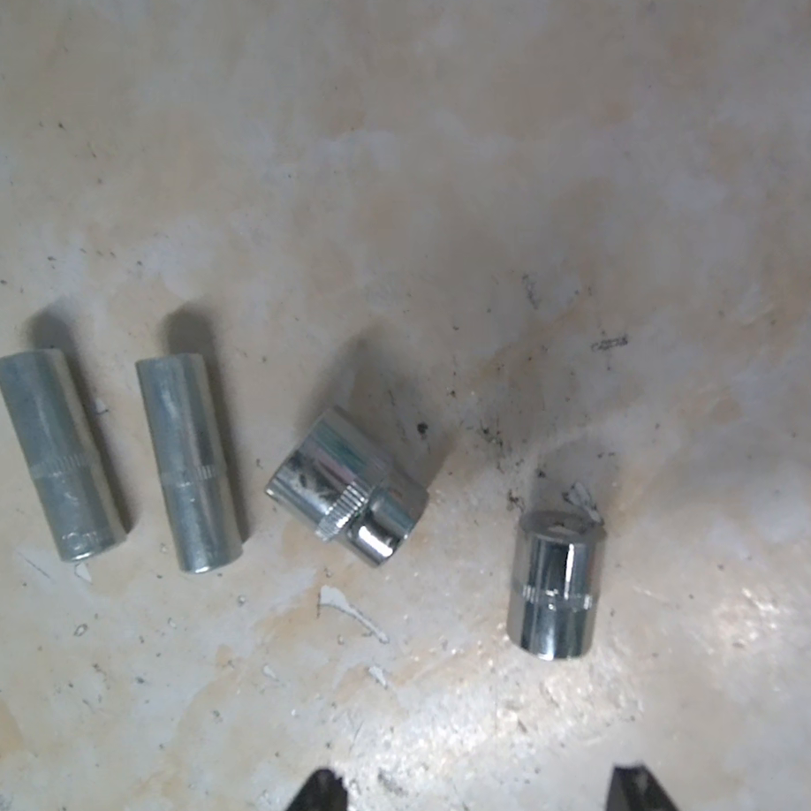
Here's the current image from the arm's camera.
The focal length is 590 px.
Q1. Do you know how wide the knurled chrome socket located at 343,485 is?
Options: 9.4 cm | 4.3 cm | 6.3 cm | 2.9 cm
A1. 2.9 cm

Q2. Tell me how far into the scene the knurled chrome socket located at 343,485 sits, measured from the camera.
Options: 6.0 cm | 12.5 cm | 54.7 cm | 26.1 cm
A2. 12.5 cm

